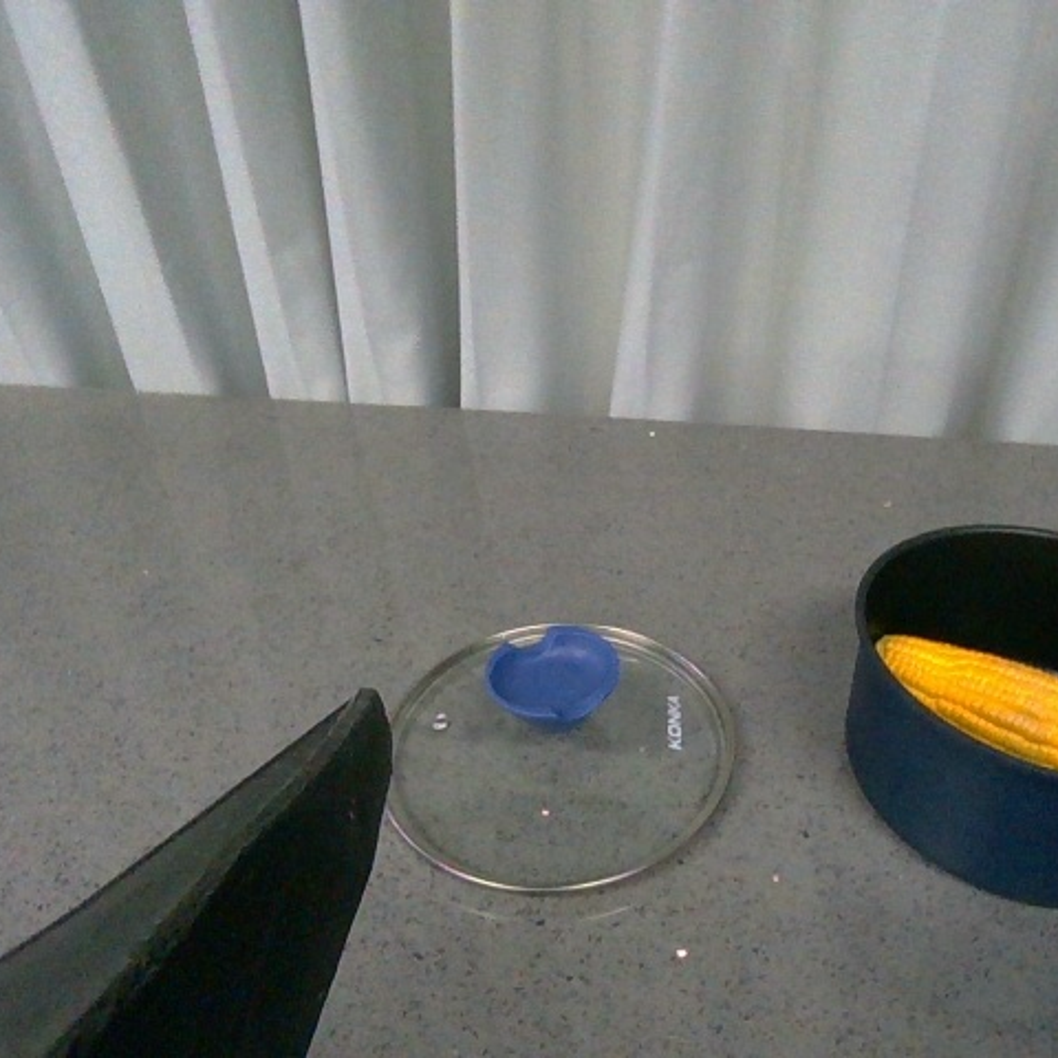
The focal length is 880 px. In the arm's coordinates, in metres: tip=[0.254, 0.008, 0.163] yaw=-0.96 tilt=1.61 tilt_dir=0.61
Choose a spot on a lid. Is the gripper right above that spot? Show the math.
Lid: pixel (519, 803)
Spot straight below the gripper: below the image
Offset right in the image ≈ -0.062 m
Offset up in the image ≈ 0.212 m
Image right, in the arm's axes = (cos(yaw), sin(yaw)) = (cos(-0.96), sin(-0.96)) = (0.574, -0.819)
Image up, in the arm's axes = (-sin(yaw), cos(yaw)) = (0.819, 0.574)
Move = offset right · image right + offset up · image up = -0.062 · (0.574, -0.819) + 0.212 · (0.819, 0.574) = (0.138, 0.172) m
Goal = tip + move = (0.254, 0.008) + (0.138, 0.172) = (0.392, 0.180) m
Length of the move = √(0.138² + 0.172²) = 0.221 m
Lined up (within 0.02 m)? 0.221 ≥ 0.02, so no
